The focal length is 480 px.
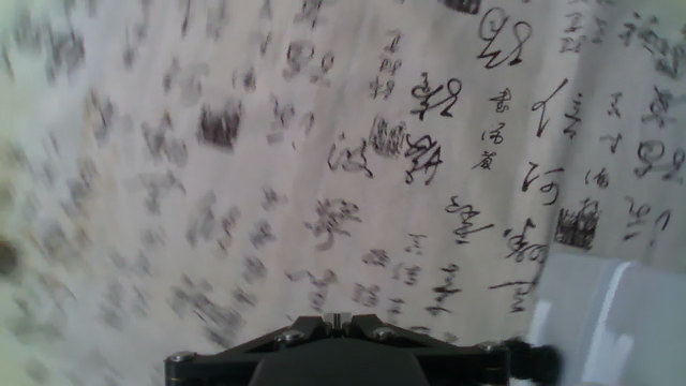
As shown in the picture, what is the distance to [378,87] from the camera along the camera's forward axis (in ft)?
1.32

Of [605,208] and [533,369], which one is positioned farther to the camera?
[605,208]

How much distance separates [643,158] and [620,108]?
0.147ft

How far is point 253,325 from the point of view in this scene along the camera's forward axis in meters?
0.40

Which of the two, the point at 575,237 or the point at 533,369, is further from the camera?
the point at 575,237

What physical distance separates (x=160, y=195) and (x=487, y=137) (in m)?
0.27

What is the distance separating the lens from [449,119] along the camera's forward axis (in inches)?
15.79

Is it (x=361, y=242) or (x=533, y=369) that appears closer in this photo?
(x=533, y=369)

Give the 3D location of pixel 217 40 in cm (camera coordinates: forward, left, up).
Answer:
(40.4, 10.7, 12.4)

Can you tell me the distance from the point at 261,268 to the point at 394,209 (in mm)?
120

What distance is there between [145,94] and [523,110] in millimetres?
313

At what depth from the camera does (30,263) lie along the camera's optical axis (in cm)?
39.7

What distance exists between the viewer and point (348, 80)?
40.3 cm

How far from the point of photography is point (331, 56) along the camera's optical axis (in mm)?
404

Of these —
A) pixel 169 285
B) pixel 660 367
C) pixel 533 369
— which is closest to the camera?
pixel 660 367

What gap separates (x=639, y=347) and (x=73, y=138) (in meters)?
0.43

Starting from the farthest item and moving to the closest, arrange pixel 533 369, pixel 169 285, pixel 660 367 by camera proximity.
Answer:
pixel 169 285, pixel 533 369, pixel 660 367

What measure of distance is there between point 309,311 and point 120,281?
156mm

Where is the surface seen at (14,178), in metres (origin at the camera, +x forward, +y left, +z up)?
(0.399, 0.272, 0.008)

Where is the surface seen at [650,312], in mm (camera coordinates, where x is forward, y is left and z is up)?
(274, -171, -70)

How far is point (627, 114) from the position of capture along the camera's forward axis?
1.322 feet

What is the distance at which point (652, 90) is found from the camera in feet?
1.32

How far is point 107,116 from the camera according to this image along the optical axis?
15.80 inches
